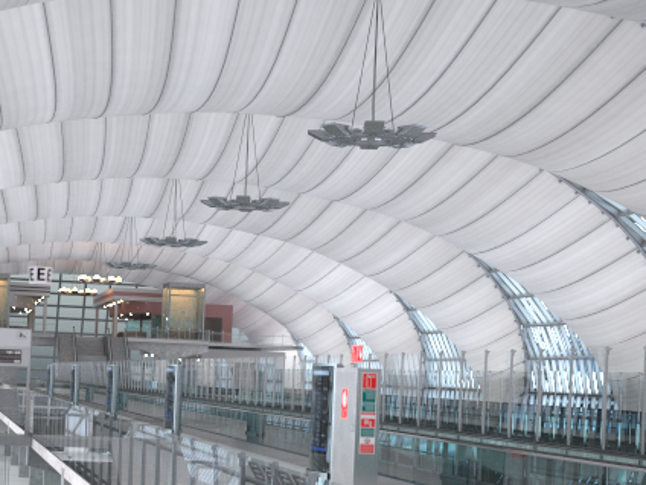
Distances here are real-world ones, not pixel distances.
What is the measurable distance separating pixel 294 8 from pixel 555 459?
103 ft

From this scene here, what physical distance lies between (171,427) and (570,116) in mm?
23785

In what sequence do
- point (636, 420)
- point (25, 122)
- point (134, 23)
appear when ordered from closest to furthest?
point (636, 420) → point (134, 23) → point (25, 122)

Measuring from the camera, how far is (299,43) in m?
46.9

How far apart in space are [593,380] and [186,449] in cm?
791

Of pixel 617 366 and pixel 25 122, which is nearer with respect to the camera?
pixel 617 366

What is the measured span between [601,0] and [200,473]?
28.8 meters

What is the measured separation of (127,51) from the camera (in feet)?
149

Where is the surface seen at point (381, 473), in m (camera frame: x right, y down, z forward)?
(0.92, 3.62, 21.27)

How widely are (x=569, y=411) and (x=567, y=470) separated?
11.4 ft

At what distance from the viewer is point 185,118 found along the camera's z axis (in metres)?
63.4

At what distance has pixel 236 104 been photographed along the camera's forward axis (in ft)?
170

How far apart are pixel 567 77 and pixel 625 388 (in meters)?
33.0

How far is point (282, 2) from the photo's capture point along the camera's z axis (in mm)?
44911

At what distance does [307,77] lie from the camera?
4896cm

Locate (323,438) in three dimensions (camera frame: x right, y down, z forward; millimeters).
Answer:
(17, 2917, 20165)

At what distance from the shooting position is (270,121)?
64.3m

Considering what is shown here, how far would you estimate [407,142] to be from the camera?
143ft

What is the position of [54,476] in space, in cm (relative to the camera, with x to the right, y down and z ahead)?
(-1251, 1090, 6171)

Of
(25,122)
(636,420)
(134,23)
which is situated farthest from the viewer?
(25,122)

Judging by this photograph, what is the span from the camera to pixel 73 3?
1688 inches
